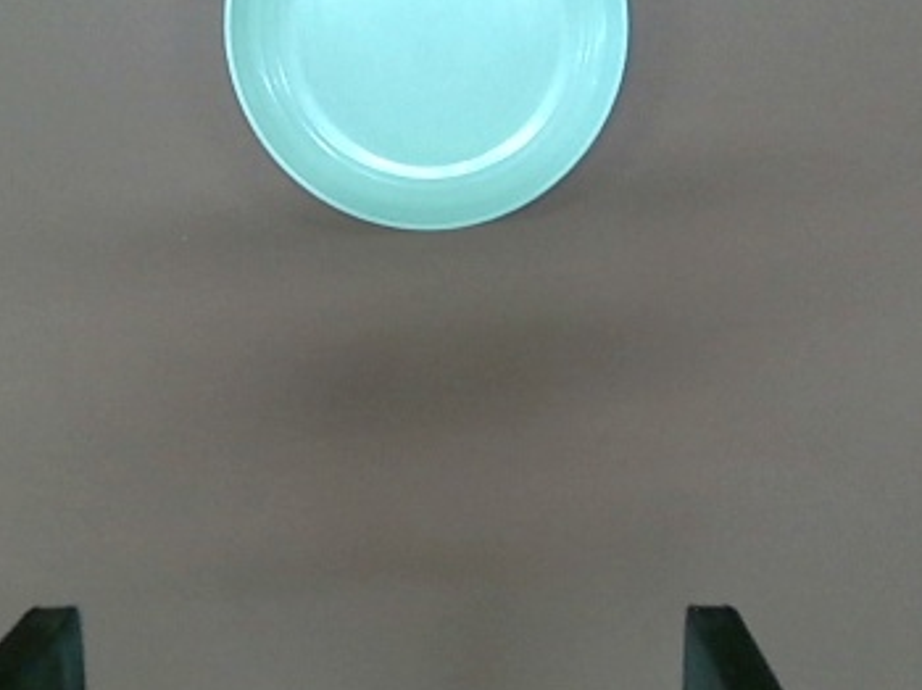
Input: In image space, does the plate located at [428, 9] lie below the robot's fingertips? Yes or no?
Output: no
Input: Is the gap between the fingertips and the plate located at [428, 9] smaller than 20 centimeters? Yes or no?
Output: no
